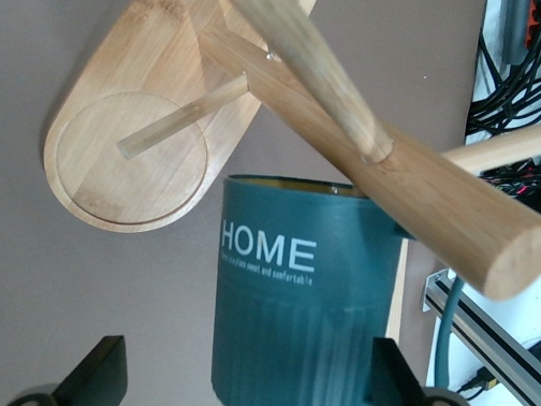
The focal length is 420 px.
Give a pixel on the cup, and its distance along the optical axis in mm. It may not be in the frame, in which case answer "NOT_FOUND". 298,314, 152mm
Quick one: depth of the spot at 484,238? Roughly is fine. 99mm
Let me know the depth of the spot at 50,334. Roughly is fine. 412mm
Where in the image do you see the peg stand, and how far from the camera (in mm)? It may not be in the frame, in which case answer "NOT_FOUND". 133,146, 200mm
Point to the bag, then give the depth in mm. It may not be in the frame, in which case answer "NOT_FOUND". NOT_FOUND
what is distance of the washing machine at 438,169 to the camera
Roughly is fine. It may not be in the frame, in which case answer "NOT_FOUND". NOT_FOUND
